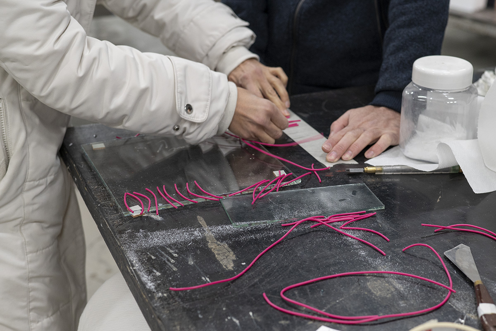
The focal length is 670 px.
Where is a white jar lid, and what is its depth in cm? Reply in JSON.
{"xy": [442, 72], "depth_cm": 97.6}
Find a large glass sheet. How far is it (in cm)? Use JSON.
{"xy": [177, 167], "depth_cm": 105.8}
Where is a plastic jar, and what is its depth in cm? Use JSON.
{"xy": [437, 106], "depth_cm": 102.0}
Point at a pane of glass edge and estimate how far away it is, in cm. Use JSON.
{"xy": [299, 204], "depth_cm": 94.9}
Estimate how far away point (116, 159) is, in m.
1.087
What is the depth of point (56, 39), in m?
0.926
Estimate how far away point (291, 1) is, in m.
1.428
